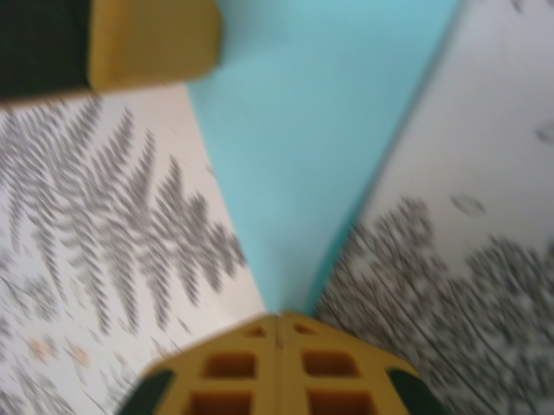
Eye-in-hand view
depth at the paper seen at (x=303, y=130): 8.2 centimeters
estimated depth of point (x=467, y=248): 6.9 centimeters
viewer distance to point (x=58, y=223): 14.6 centimeters
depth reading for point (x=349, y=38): 7.3 centimeters
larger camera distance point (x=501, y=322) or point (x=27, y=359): point (x=27, y=359)
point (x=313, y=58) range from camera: 7.8 centimeters
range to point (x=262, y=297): 9.7 centimeters
